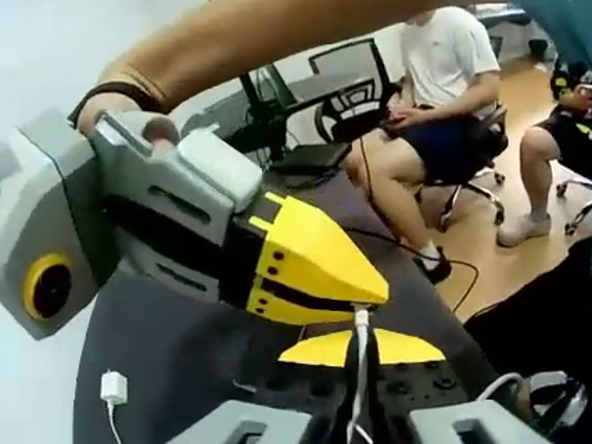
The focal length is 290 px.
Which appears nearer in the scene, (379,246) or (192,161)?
(192,161)

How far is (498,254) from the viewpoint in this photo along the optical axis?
1.03 metres

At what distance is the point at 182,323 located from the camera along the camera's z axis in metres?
0.43

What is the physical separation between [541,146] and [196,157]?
1.07m

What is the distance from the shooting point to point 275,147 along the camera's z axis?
1108 mm

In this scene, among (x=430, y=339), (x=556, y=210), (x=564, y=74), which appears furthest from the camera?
(x=556, y=210)

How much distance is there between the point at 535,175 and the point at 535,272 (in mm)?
409

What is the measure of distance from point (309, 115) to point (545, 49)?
9.644ft

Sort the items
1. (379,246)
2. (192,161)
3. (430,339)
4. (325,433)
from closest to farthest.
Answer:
1. (325,433)
2. (192,161)
3. (430,339)
4. (379,246)

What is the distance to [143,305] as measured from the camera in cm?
51.0

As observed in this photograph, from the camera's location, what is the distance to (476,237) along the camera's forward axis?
1150 mm

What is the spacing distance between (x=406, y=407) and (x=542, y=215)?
1.32m

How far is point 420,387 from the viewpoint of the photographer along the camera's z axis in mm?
66

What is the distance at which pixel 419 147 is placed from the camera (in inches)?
38.82

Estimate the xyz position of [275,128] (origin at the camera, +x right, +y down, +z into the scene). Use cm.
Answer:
(-8.9, -35.6, 109.3)

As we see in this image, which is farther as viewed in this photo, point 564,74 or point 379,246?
point 564,74

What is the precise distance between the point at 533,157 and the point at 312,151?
796 mm

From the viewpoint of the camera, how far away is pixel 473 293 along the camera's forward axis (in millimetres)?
982

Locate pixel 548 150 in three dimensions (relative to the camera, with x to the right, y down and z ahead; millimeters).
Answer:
(850, -237, 705)

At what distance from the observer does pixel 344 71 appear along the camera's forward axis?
1529 mm

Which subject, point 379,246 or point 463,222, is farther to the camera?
point 463,222

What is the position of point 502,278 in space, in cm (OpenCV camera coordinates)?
(81.4, 24.7, 95.3)

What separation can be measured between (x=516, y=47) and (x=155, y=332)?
12.898 feet
